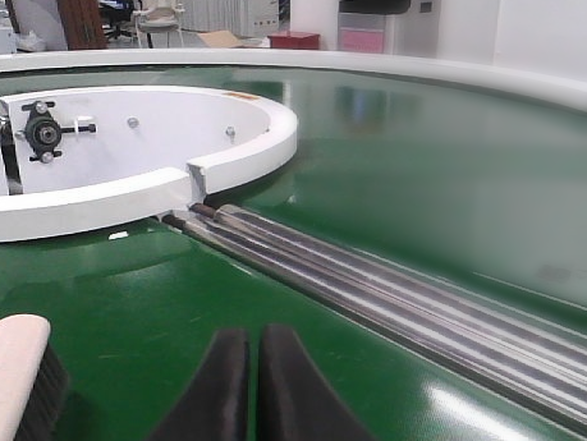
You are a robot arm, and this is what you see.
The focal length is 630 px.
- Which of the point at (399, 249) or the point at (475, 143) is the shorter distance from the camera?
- The point at (399, 249).
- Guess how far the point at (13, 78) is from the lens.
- 147.5 centimeters.
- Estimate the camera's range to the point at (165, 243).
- 59.4 centimeters.
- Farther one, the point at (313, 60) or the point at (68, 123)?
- The point at (313, 60).
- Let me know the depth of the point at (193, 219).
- 65.9 centimeters.
